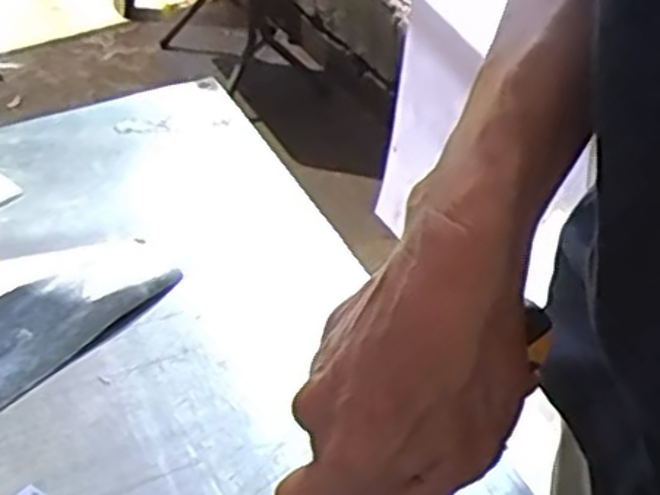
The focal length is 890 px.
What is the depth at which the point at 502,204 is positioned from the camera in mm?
297

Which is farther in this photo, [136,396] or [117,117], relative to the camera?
[117,117]

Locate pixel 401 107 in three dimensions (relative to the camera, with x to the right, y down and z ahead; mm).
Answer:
(136, -266, 1699)

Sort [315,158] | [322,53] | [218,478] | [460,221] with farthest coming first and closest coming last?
[322,53] > [315,158] > [218,478] > [460,221]

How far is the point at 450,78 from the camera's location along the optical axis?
1.67 meters

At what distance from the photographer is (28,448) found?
0.44 m

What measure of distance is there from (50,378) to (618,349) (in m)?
0.31

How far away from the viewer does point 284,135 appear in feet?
6.71

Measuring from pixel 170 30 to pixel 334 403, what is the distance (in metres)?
2.28

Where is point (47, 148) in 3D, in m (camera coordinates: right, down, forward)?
(-0.211, -0.074, 0.655)

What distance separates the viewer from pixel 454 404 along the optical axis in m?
0.30

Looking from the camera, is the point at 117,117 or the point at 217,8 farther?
the point at 217,8

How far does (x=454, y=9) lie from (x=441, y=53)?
0.19 metres

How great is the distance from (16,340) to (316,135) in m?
1.56

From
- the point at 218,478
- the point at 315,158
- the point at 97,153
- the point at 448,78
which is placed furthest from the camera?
the point at 315,158

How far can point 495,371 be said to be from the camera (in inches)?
11.81

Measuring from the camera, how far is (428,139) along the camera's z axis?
65.14 inches

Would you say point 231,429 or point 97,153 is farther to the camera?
point 97,153

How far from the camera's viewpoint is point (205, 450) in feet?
1.43

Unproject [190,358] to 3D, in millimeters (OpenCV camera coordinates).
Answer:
(-76, 60, 484)

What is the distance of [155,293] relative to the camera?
0.52 metres

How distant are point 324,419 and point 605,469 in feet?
0.45

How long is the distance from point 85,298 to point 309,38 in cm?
195.2
